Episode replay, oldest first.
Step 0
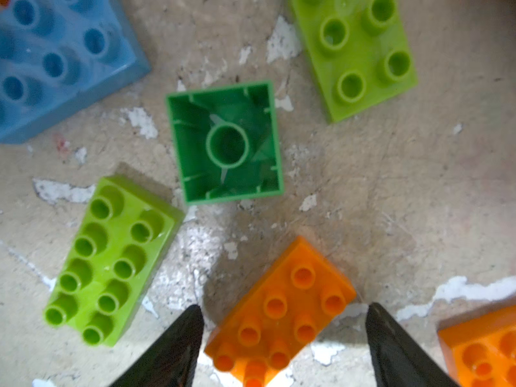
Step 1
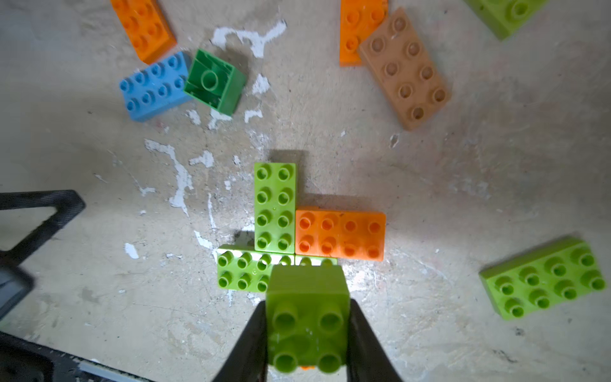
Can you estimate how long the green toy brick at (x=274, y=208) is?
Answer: around 6.3 centimetres
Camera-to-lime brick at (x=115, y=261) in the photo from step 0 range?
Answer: around 8.1 centimetres
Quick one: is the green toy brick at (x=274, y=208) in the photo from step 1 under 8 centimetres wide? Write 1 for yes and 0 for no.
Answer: 1
